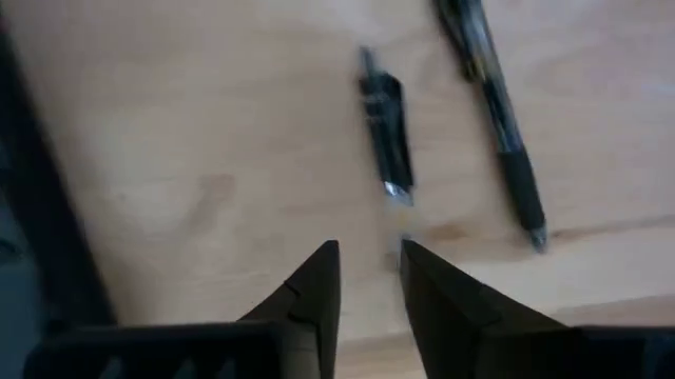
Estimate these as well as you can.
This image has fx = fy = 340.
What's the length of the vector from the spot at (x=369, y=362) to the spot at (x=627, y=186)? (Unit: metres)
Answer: 0.153
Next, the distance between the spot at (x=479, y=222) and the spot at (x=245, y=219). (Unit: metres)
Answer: 0.106
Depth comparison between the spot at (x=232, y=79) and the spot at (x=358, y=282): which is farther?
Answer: spot at (x=358, y=282)
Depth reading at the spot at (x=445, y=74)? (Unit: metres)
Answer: 0.135
